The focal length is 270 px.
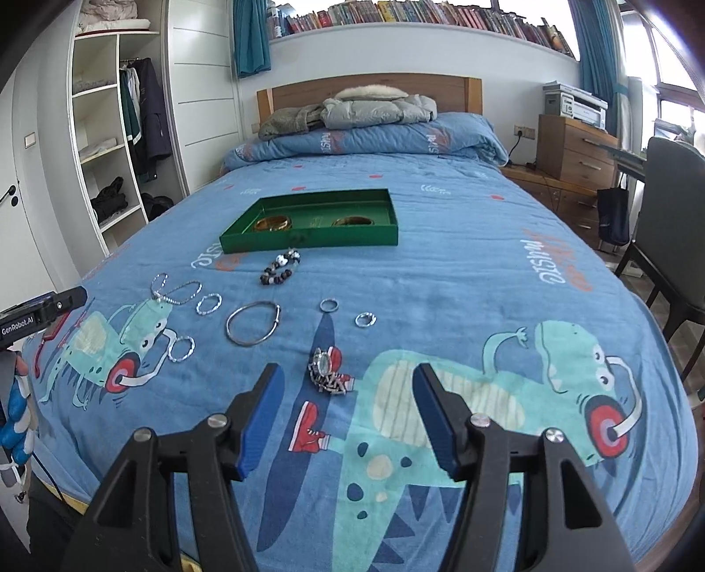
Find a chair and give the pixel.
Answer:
[669, 211]

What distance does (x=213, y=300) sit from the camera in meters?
0.341

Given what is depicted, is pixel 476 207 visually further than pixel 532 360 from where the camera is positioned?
Yes

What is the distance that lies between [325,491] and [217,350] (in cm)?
18.9

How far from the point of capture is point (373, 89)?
3.900 ft

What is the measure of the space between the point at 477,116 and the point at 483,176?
0.745 meters

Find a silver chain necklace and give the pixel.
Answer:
(174,294)

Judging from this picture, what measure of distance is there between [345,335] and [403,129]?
129.2cm

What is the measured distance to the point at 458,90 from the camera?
49.86 inches

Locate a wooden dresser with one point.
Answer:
[573,149]

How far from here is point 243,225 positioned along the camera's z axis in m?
0.506

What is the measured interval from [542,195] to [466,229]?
4.346 ft

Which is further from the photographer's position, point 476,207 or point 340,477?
point 476,207

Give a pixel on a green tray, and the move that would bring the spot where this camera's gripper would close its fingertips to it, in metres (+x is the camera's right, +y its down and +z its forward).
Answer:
[308, 240], offset (-0.064, -0.125, 0.288)

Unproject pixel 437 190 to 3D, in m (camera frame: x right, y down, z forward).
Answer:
(0.245, -0.293, 0.680)

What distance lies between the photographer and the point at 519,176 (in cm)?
123.4

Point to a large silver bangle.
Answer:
(253, 323)

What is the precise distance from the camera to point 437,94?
132.0cm

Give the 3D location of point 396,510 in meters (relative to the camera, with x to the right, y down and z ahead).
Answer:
(0.033, 0.150, 0.143)

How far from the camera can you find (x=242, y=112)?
165.7 centimetres

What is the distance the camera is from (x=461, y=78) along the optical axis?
3.961ft

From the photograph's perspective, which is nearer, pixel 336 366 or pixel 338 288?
pixel 336 366

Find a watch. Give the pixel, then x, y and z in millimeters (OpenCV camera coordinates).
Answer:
[328, 372], at (-18, 68, 236)
